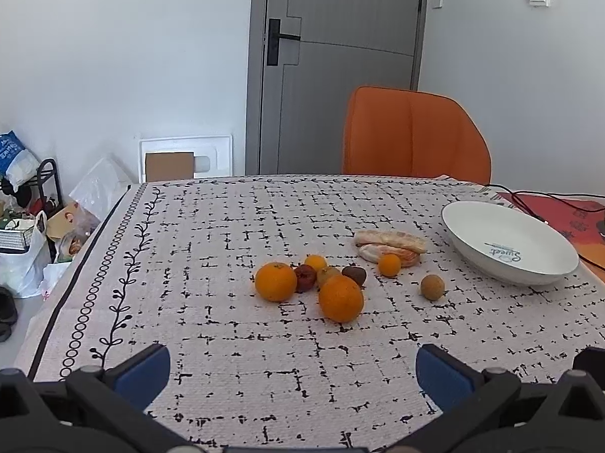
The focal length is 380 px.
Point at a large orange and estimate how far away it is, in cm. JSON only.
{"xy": [339, 296], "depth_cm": 31.7}
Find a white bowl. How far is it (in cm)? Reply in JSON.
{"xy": [503, 242], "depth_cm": 48.2}
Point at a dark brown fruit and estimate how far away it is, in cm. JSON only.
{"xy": [305, 273], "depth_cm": 36.5}
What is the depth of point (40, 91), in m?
1.398
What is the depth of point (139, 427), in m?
0.066
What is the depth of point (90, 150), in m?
1.621
